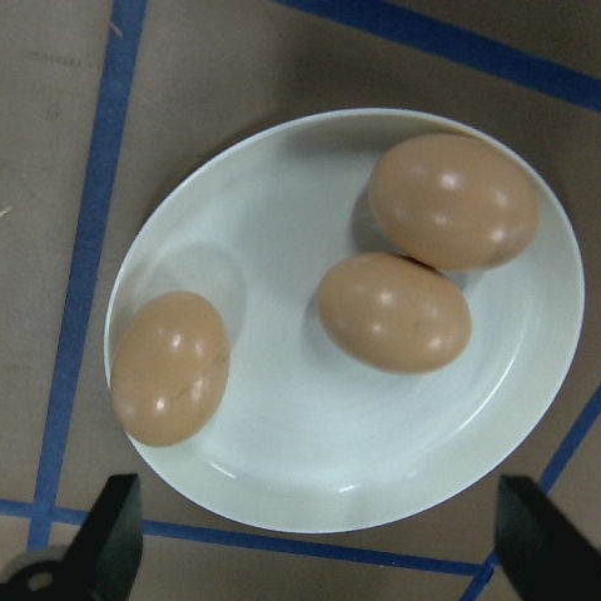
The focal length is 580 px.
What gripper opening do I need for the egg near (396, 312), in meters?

0.038 meters

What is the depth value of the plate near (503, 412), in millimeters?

254 millimeters

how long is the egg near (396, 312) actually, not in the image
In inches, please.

2.1 inches

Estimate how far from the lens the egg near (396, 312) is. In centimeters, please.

18.9 centimeters

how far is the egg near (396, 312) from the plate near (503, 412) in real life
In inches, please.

4.0 inches

